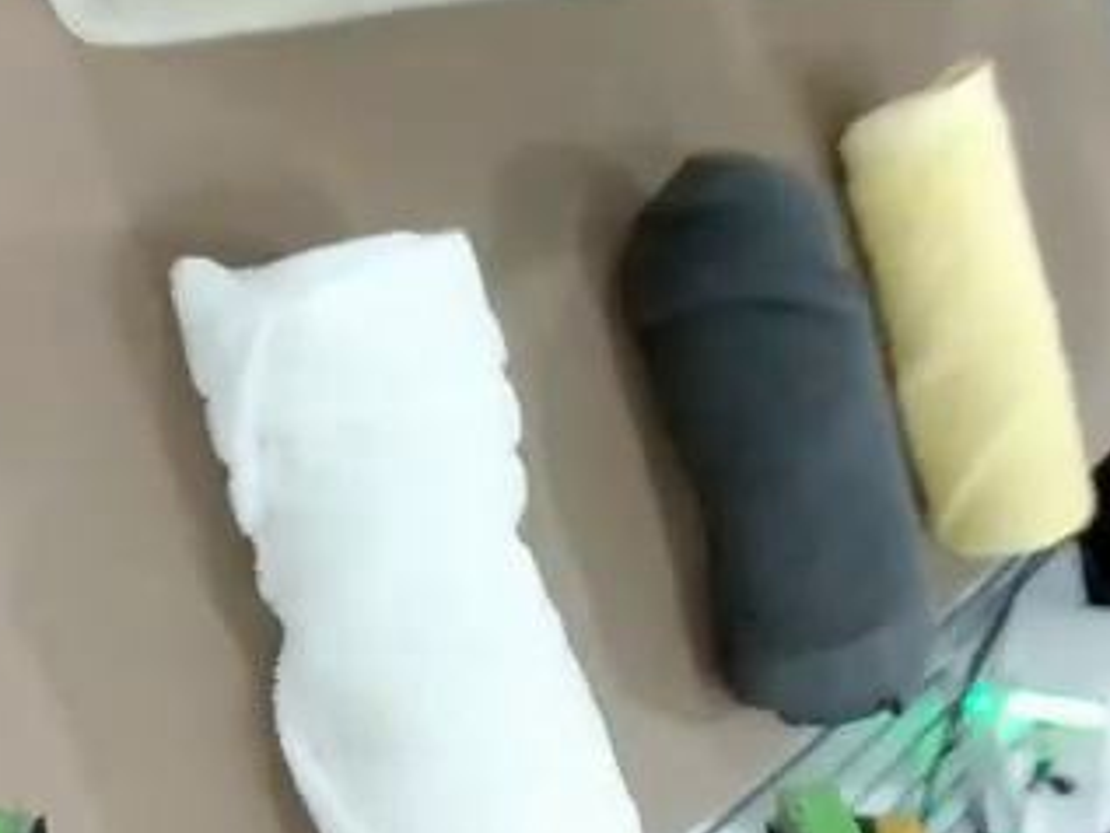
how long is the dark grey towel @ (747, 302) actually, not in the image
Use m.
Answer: Roughly 0.207 m.
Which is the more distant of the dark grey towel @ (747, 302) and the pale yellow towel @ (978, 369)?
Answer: The pale yellow towel.
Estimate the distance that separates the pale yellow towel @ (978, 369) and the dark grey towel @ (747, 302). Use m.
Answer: Roughly 0.182 m.
